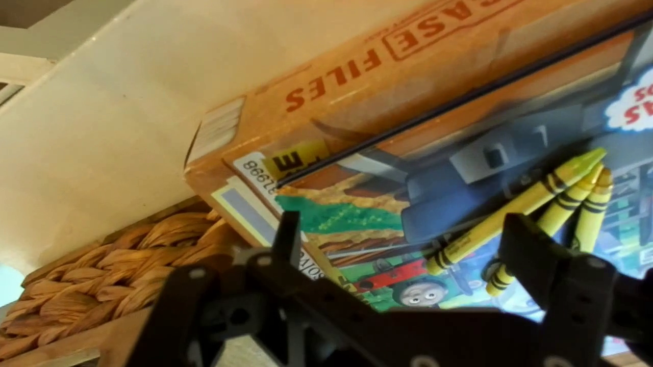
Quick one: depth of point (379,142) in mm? about 145 millimeters
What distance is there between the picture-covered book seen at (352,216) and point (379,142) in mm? about 40 millimeters
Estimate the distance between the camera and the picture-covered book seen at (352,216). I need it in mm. about 168 millimeters
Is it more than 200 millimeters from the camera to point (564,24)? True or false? false
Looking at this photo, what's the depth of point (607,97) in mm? about 132 millimeters
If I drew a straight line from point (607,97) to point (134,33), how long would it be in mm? about 194 millimeters
